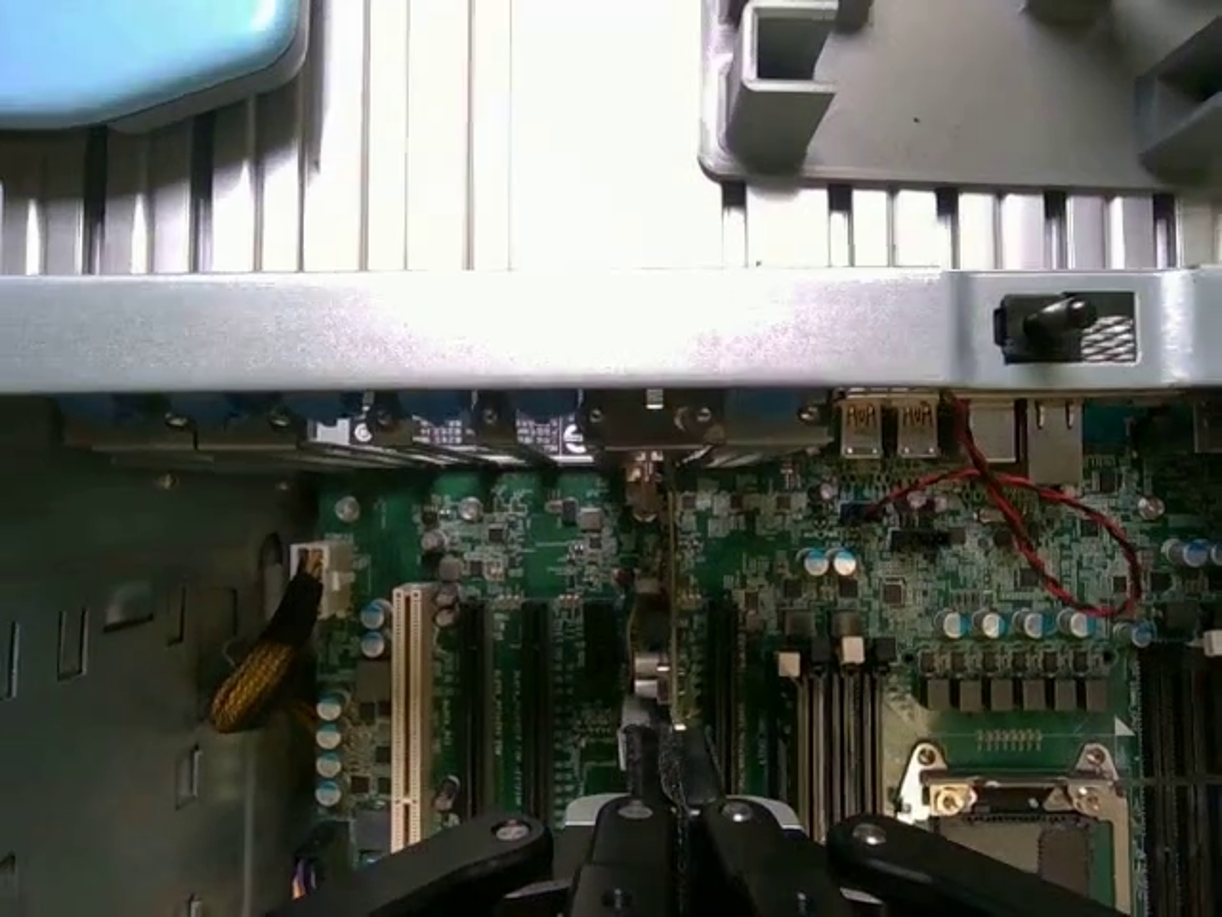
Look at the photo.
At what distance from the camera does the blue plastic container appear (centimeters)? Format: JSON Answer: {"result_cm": 23.9}
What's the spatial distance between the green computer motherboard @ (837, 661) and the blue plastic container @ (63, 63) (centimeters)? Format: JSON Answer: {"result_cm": 31.4}
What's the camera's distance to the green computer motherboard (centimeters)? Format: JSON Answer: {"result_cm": 24.0}
